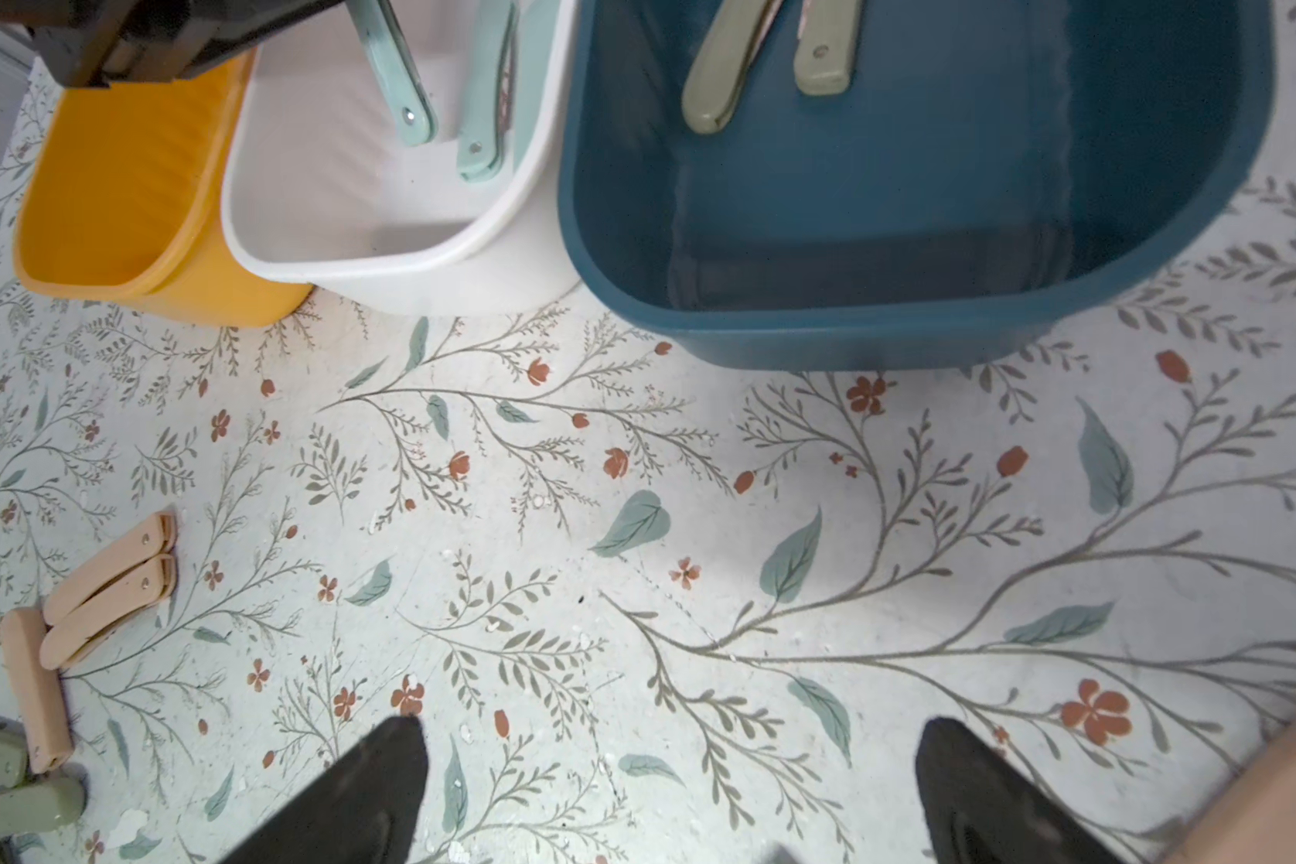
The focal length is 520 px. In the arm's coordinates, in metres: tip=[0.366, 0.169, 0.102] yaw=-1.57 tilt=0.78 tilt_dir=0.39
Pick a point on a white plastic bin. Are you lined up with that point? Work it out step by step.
White plastic bin: at (356, 214)
Going straight down, the gripper lands at: (764, 681)
Error right in the image ≈ -0.198 m
Error up in the image ≈ 0.200 m
Image right, in the arm's axes = (cos(yaw), sin(yaw)) = (cos(-1.57), sin(-1.57)) = (0.001, -1.000)
Image up, in the arm's axes = (-sin(yaw), cos(yaw)) = (1.000, 0.001)
Move = error right × image right + error up × image up = -0.198 × (0.001, -1.000) + 0.200 × (1.000, 0.001) = (0.200, 0.198) m
New position = tip + move = (0.366, 0.169) + (0.200, 0.198) = (0.566, 0.367) m
Distance to move = √(0.200² + 0.198²) = 0.281 m
Lined up (within 0.02 m)? 0.281 ≥ 0.02, so no
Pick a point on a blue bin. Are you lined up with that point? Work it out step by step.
Blue bin: at (891, 223)
Going straight down, the gripper lands at: (764, 681)
Error right in the image ≈ 0.052 m
Error up in the image ≈ 0.148 m
Image right, in the arm's axes = (cos(yaw), sin(yaw)) = (cos(-1.57), sin(-1.57)) = (0.001, -1.000)
Image up, in the arm's axes = (-sin(yaw), cos(yaw)) = (1.000, 0.001)
Move = error right × image right + error up × image up = 0.052 × (0.001, -1.000) + 0.148 × (1.000, 0.001) = (0.148, -0.052) m
New position = tip + move = (0.366, 0.169) + (0.148, -0.052) = (0.514, 0.117) m
Distance to move = √(0.148² + (-0.052)²) = 0.157 m
Lined up (within 0.02 m)? 0.157 ≥ 0.02, so no
